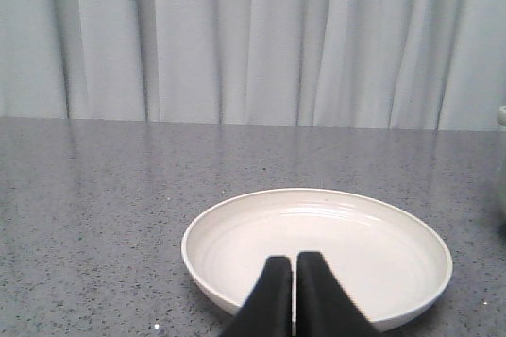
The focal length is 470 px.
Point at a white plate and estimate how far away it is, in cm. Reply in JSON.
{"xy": [387, 258], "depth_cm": 37.0}
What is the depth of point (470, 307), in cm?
32.9
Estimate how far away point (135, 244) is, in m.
0.393
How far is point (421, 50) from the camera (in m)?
0.744
